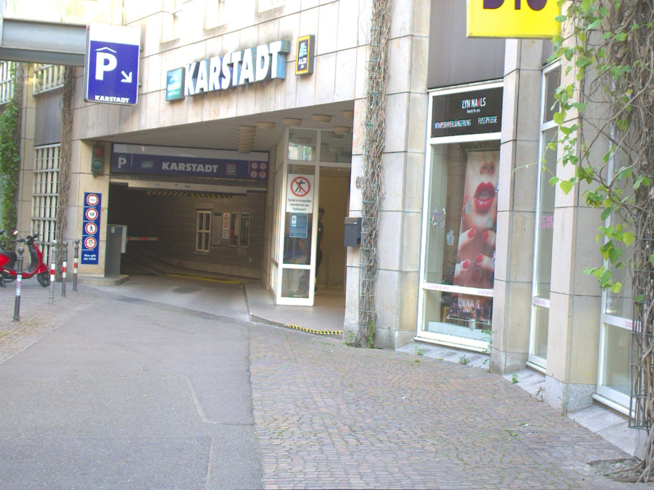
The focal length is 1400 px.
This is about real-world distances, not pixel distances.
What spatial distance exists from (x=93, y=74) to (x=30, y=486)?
24.4m

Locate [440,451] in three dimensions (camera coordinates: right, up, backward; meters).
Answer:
(0.80, -1.44, -9.81)

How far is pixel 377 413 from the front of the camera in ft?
38.2

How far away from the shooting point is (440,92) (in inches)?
693

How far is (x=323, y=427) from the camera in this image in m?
10.8

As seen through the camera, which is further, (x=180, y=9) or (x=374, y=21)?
(x=180, y=9)

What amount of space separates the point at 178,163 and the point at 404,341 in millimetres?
15324

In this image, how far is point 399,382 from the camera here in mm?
14068

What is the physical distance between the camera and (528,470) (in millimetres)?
9135

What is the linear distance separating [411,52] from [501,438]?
8.12 m

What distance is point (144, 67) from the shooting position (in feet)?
89.7

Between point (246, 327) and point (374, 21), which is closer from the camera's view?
point (374, 21)

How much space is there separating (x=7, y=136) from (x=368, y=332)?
82.0ft

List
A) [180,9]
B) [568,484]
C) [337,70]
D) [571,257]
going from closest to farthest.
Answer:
[568,484] → [571,257] → [337,70] → [180,9]

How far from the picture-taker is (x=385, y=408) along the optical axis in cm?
1196

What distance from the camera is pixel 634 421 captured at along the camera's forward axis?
10838 mm

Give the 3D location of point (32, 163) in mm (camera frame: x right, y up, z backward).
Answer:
(-7711, 2106, -36770)

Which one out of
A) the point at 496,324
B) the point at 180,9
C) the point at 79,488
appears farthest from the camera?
the point at 180,9

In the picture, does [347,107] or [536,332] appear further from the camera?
[347,107]

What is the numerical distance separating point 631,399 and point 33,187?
27743mm

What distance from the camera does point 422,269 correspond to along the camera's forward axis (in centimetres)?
1761

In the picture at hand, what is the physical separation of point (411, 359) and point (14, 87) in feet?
86.8

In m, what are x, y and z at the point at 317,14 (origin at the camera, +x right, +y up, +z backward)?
(-0.14, 3.36, -20.51)
